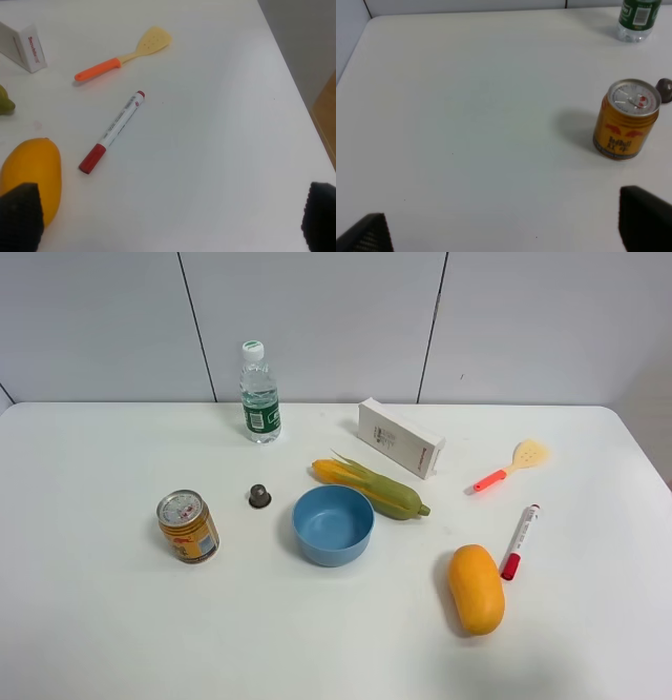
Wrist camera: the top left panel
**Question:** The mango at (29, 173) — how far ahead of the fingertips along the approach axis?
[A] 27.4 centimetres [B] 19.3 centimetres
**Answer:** B

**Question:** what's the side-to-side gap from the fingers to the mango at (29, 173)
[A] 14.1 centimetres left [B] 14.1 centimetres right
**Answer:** A

